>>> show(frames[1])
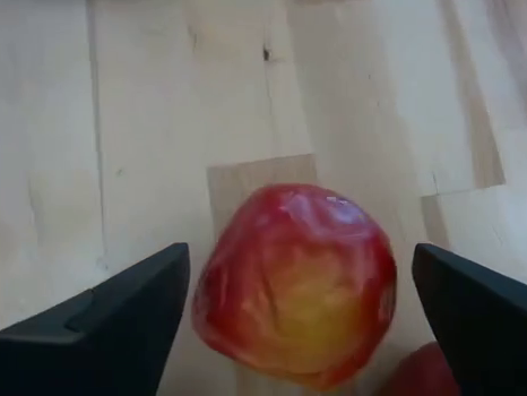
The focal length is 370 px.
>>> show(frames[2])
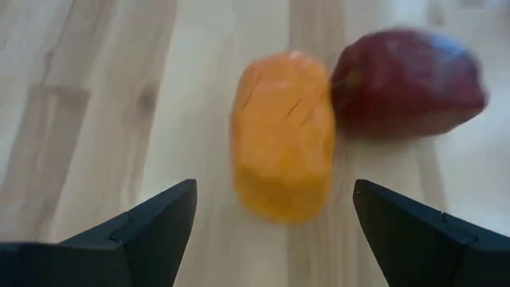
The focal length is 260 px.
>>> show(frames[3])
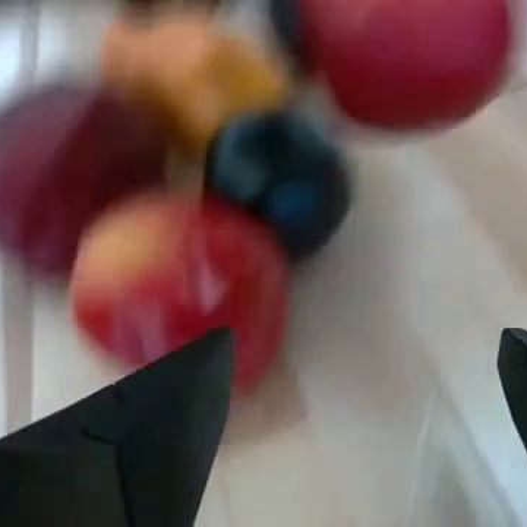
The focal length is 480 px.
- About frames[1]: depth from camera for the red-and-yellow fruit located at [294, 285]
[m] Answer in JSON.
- {"answer_m": 0.10}
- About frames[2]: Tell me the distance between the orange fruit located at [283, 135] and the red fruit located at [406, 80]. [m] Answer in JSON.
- {"answer_m": 0.07}
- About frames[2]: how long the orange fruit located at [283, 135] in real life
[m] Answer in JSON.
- {"answer_m": 0.09}
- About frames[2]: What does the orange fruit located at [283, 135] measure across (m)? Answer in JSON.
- {"answer_m": 0.05}
